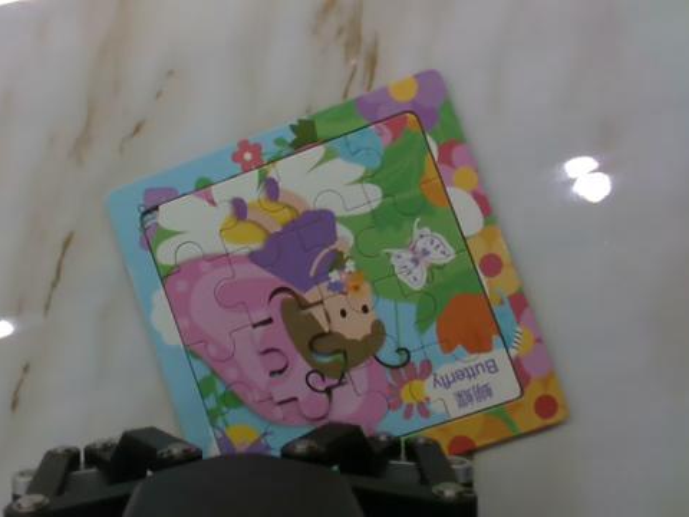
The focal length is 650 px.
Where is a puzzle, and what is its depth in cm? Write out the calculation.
Pixel: (329, 289)
Opposite edges: (166, 371), (501, 242)
Span in pixels = √((501 − 166)² + (371 − 242)²) = 359 px
Real span ≈ 14.6 cm
Distance from the camera = focal length × real span ÷ span in pixels = 650 × 14.6 ÷ 359 = 26.4 cm
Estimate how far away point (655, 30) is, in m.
0.256
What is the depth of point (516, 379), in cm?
25.5
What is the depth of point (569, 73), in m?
0.260
